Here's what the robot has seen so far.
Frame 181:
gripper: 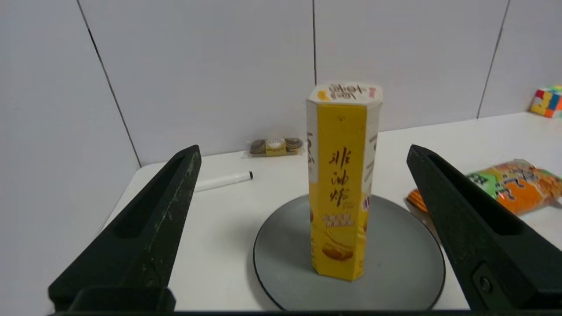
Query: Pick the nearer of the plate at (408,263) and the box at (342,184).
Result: the box
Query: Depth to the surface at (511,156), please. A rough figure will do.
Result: 516 mm
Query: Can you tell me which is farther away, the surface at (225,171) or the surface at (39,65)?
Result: the surface at (225,171)
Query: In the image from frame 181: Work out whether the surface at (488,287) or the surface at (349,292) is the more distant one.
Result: the surface at (349,292)
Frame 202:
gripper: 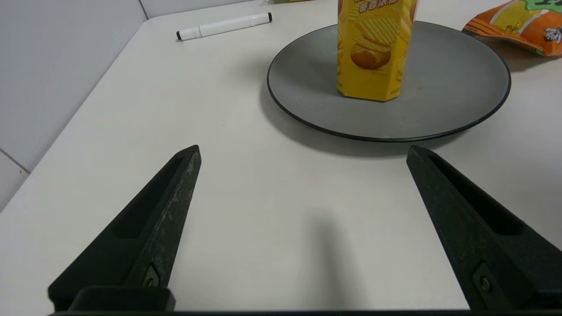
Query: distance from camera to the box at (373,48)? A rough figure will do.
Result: 231 mm
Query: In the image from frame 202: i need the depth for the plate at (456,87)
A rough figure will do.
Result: 265 mm
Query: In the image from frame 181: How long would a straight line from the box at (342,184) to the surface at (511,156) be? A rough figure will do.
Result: 458 mm
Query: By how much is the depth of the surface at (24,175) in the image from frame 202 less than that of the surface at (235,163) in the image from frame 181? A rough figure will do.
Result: 325 mm
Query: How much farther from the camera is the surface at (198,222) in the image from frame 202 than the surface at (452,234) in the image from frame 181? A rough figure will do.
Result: 124 mm
